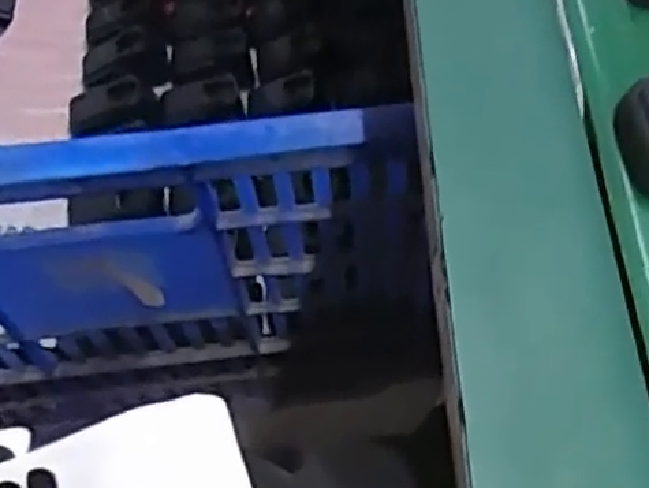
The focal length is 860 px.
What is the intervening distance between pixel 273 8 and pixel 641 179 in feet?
1.714

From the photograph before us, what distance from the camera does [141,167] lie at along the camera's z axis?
390 mm

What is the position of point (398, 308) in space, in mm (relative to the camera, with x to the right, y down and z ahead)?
(49, 40, 558)

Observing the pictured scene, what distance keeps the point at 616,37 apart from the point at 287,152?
163mm

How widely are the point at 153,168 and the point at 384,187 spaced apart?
11.8 centimetres

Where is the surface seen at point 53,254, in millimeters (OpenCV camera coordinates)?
(-144, 4, 495)

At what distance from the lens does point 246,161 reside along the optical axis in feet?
1.301

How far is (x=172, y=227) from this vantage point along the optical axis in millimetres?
467

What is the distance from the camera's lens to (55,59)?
0.773 metres

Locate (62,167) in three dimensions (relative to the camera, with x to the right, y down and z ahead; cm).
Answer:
(-11.2, -3.5, 38.9)

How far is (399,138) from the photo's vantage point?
0.386 meters

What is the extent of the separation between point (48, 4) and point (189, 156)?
497 millimetres

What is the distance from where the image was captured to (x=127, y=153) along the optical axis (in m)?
0.390

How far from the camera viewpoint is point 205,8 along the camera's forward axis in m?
0.758

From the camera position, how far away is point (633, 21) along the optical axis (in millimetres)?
300

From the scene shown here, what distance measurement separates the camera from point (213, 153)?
1.277ft
